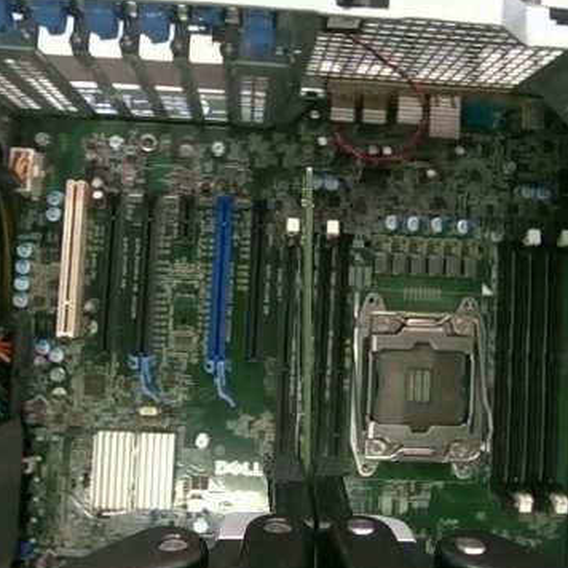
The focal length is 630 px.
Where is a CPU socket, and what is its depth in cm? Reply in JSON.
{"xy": [420, 402], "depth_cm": 35.5}
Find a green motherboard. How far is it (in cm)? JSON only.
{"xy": [217, 257], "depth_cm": 34.7}
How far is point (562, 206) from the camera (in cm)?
37.0
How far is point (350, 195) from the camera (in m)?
0.364
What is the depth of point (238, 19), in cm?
25.1
